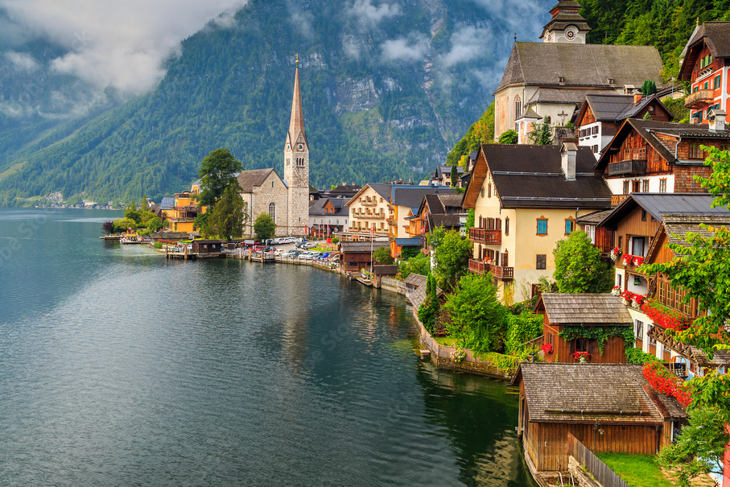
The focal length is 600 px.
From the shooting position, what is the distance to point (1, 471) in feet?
84.8

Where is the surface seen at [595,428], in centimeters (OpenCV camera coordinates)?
(910, 730, 2379)

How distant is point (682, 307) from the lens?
22983 millimetres

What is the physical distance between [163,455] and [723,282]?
2383cm

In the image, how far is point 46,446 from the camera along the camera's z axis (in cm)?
2813

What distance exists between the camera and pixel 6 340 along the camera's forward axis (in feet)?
154

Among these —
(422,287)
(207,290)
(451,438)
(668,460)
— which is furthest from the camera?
(207,290)

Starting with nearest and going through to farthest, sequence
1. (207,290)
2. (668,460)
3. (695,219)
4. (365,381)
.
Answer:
1. (668,460)
2. (695,219)
3. (365,381)
4. (207,290)

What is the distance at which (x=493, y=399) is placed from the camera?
33516mm

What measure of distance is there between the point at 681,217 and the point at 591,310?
983 centimetres

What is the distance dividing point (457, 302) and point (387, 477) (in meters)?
16.2

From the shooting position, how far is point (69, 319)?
5555cm

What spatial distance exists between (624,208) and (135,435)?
27.0 meters

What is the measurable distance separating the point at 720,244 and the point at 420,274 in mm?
49827

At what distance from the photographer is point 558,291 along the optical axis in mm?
37636

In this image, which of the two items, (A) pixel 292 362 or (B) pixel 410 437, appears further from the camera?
(A) pixel 292 362

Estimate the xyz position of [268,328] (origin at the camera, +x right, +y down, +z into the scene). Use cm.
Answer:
(-852, 745, 5296)

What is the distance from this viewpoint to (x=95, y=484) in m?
24.8

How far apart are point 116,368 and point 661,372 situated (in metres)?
33.4

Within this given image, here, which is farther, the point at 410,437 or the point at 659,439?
the point at 410,437

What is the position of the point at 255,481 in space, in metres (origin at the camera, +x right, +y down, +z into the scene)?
(-4.57, 9.93, 25.00)

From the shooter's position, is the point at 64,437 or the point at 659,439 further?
the point at 64,437

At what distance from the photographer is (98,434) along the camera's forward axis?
96.9 feet
